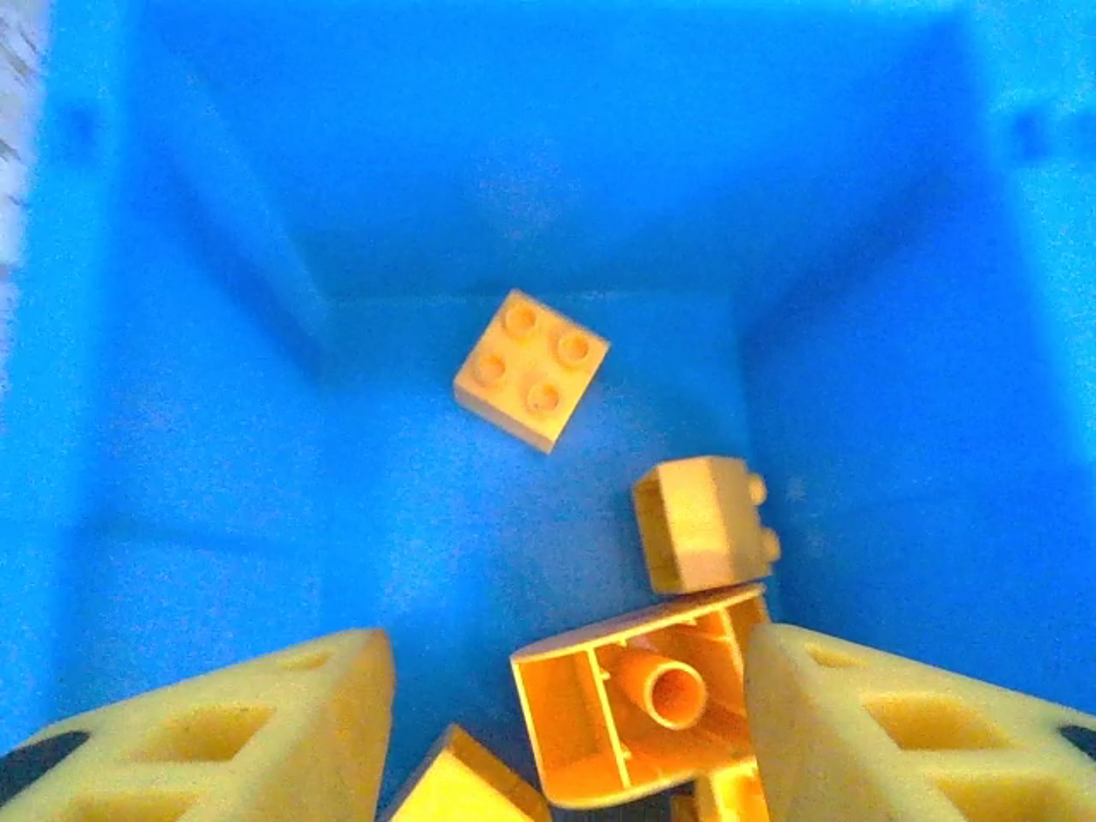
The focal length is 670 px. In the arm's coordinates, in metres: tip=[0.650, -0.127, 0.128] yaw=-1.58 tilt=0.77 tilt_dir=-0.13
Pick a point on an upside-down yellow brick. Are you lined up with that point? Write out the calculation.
Upside-down yellow brick: pixel (634, 711)
Spot straight below the gripper: (534, 651)
Offset right in the picture ~ 0.023 m
Offset up in the picture ~ -0.014 m
Picture right, in the arm's axes = (cos(yaw), sin(yaw)) = (cos(-1.58), sin(-1.58)) = (-0.009, -1.000)
Picture up, in the arm's axes = (-sin(yaw), cos(yaw)) = (1.000, -0.009)
Move = offset right * picture right + offset up * picture up = 0.023 * (-0.009, -1.000) + (-0.014) * (1.000, -0.009) = (-0.014, -0.023) m
Goal = tip + move = (0.650, -0.127) + (-0.014, -0.023) = (0.636, -0.150) m
Length of the move = sqrt((-0.014)**2 + (-0.023)**2) = 0.027 m
Lined up (within 0.02 m)? 0.027 >= 0.02, so no
